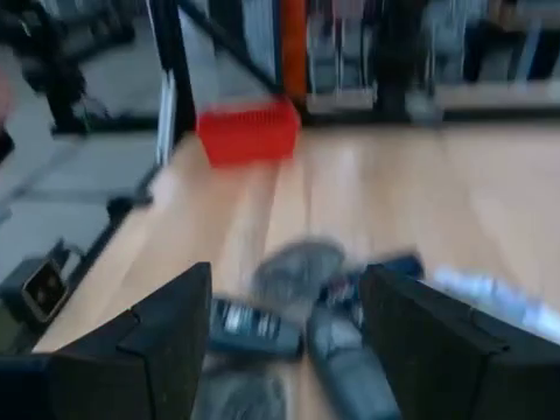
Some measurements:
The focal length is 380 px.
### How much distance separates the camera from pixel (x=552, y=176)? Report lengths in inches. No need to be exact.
19 inches

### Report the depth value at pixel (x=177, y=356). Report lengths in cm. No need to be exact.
7 centimetres

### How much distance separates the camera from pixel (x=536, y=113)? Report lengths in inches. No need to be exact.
25 inches

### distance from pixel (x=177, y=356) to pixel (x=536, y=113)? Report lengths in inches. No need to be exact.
28 inches

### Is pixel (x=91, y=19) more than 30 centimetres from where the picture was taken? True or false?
true

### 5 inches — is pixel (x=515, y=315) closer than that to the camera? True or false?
false

